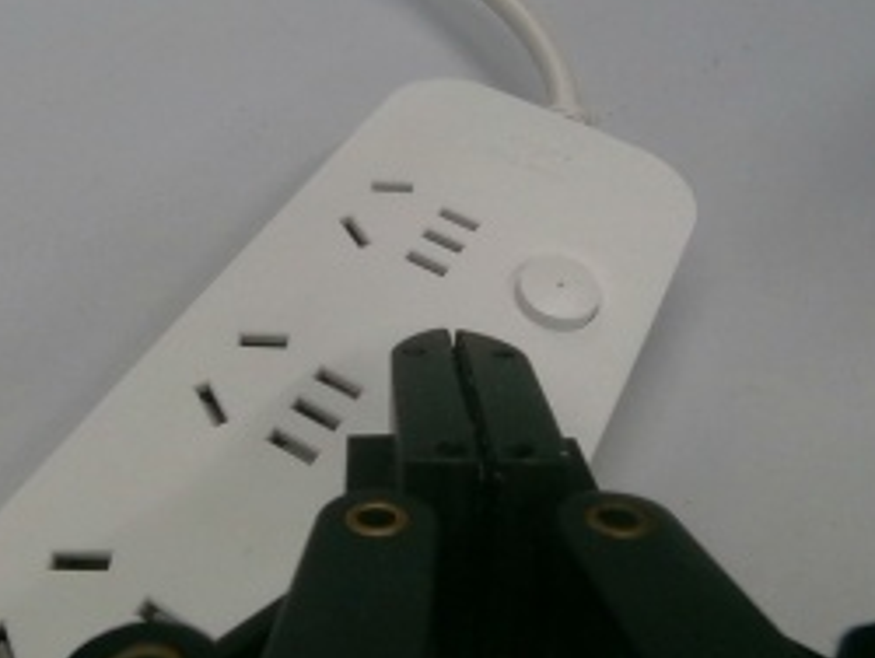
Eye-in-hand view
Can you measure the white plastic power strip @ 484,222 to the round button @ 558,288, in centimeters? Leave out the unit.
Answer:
1.9
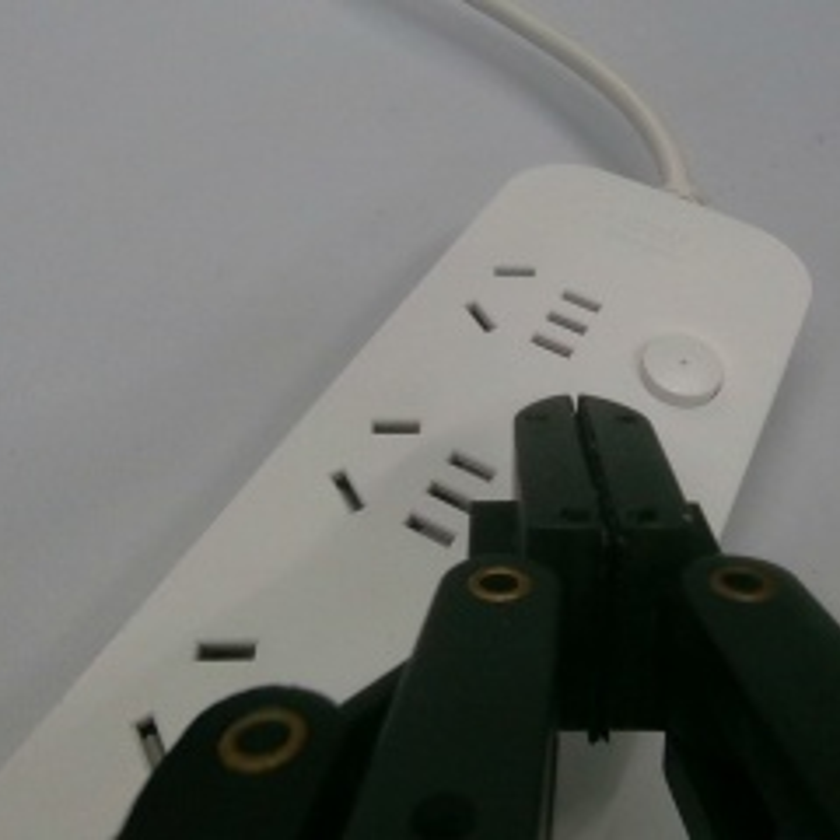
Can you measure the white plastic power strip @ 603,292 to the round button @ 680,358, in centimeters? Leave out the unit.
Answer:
2.1
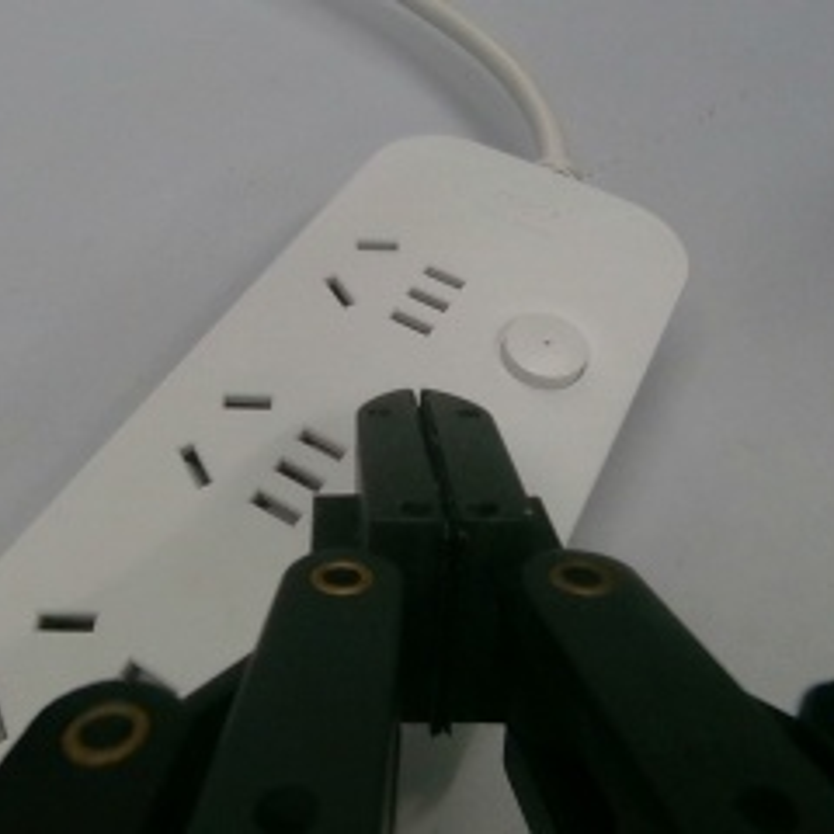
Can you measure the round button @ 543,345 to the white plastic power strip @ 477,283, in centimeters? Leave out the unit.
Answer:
1.8
